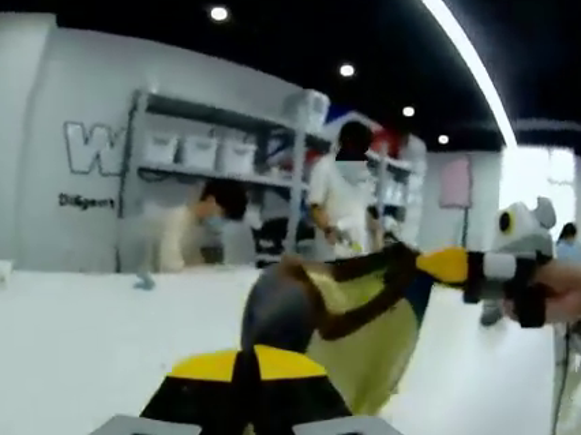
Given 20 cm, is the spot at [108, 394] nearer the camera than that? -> no
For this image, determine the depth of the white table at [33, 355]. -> roughly 32 cm
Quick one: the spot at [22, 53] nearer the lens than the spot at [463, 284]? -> no
